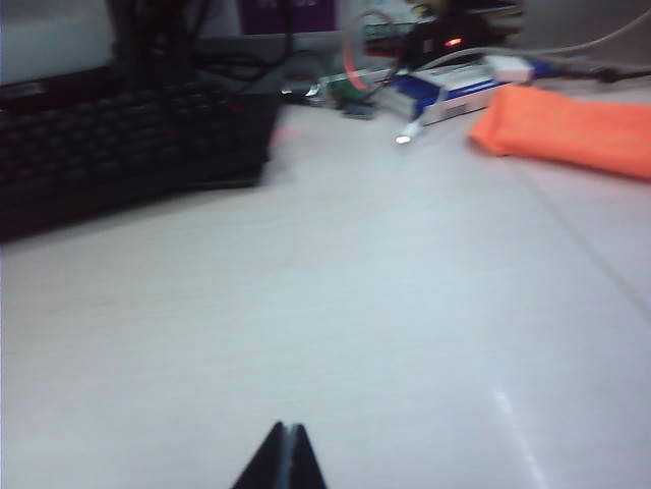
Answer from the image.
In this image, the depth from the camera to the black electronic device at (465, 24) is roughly 579 millimeters.
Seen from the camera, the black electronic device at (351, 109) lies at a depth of 536 millimeters.
